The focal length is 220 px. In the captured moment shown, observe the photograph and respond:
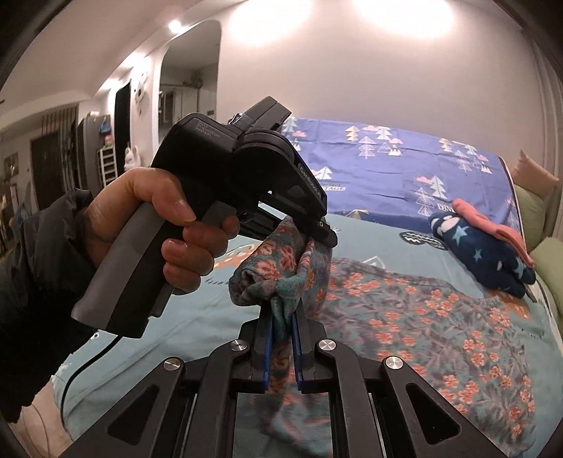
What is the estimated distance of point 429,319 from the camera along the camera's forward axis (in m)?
0.211

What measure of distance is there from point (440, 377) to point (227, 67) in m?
2.163

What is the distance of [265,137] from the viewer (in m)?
0.095

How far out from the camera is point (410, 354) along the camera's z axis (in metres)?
0.171

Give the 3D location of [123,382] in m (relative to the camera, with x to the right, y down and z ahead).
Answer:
(-0.159, 0.134, 0.140)

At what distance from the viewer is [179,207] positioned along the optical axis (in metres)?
0.097

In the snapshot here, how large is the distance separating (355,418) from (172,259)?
10.6 cm

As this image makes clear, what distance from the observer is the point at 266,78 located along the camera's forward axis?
4.148 ft

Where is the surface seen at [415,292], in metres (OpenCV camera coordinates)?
(0.187, 0.062, 0.261)

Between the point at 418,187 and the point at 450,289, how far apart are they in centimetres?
74.7

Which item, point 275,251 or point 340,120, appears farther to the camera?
point 340,120

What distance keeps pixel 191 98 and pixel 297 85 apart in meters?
2.636

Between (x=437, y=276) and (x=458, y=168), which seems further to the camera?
(x=458, y=168)

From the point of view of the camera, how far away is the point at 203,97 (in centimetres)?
266.4

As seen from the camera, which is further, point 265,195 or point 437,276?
point 437,276

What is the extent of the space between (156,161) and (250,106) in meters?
1.706

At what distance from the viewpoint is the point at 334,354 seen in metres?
0.075

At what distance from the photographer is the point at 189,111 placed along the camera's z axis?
2.853 meters

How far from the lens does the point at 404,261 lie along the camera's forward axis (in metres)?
0.353

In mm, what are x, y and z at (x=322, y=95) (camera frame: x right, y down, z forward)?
(262, -1010, 1169)

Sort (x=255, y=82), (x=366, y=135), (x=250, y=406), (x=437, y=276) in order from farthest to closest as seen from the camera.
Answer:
(x=255, y=82)
(x=366, y=135)
(x=437, y=276)
(x=250, y=406)

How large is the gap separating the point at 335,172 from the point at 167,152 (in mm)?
1031

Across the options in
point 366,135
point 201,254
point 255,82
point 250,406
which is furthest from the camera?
point 255,82
